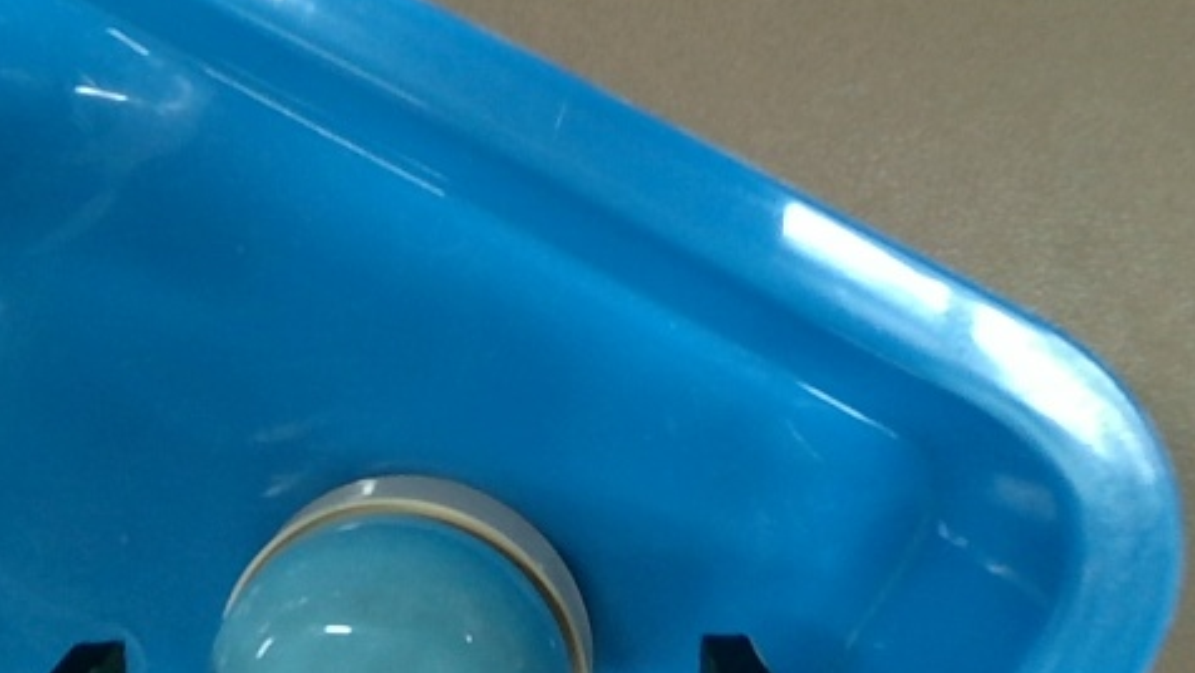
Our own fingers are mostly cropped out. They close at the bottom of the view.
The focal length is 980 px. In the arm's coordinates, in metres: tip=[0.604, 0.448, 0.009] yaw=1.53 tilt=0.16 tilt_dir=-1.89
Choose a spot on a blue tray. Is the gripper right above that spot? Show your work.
Blue tray: at (116, 229)
Spot straight below the gripper: (414, 656)
Offset right in the picture ~ -0.054 m
Offset up in the picture ~ 0.073 m
Picture right, in the arm's axes = (cos(yaw), sin(yaw)) = (cos(1.53), sin(1.53)) = (0.041, 0.999)
Picture up, in the arm's axes = (-sin(yaw), cos(yaw)) = (-0.999, 0.041)
Move = offset right * picture right + offset up * picture up = -0.054 * (0.041, 0.999) + 0.073 * (-0.999, 0.041) = (-0.075, -0.051) m
Target = tip + move = (0.604, 0.448) + (-0.075, -0.051) = (0.529, 0.397) m
Distance to move = sqrt((-0.075)**2 + (-0.051)**2) = 0.091 m
Lined up (within 0.02 m)? 0.091 >= 0.02, so no
